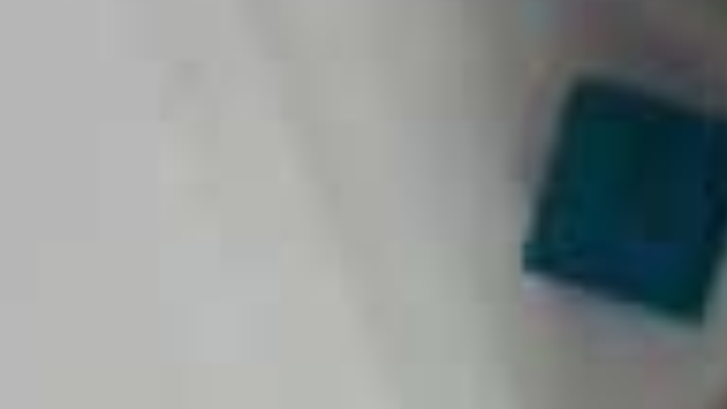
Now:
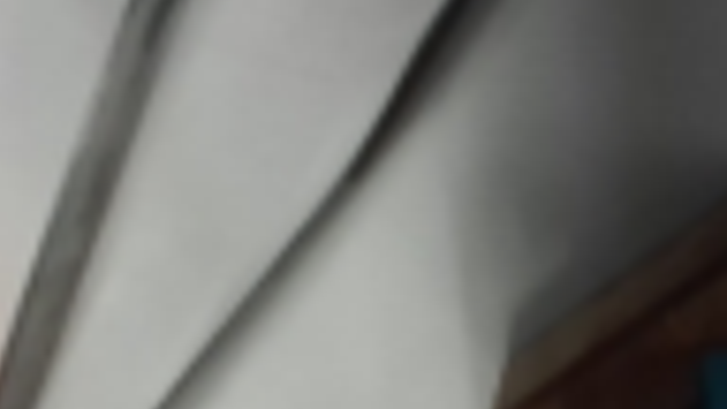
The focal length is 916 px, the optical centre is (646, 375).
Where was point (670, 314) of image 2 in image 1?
out of view
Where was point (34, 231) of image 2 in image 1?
out of view
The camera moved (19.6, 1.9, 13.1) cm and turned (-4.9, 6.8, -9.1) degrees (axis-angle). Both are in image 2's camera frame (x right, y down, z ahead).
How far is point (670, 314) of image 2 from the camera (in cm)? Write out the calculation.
Same point in image 1: out of view, so can't triangulate
Estimated depth ≈ 17.2 cm
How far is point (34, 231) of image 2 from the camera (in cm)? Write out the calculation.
Same point in image 1: out of view, so can't triangulate
Estimated depth ≈ 20.0 cm
